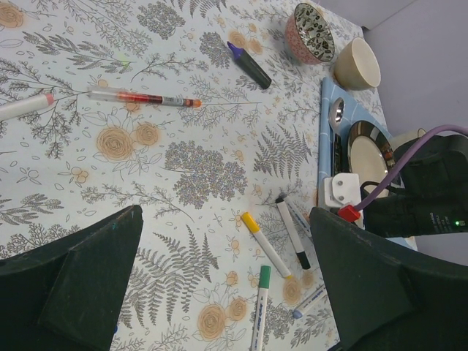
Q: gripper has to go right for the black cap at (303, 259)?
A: Yes.
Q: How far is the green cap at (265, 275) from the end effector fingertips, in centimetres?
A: 28.0
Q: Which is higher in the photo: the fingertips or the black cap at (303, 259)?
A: The fingertips.
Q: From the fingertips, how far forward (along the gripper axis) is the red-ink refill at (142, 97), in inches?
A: 8.2
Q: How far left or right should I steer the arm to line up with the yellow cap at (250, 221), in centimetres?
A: right: 3.1
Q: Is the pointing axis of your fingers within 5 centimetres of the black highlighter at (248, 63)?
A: No.
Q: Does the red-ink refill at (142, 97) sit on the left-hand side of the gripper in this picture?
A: Yes.
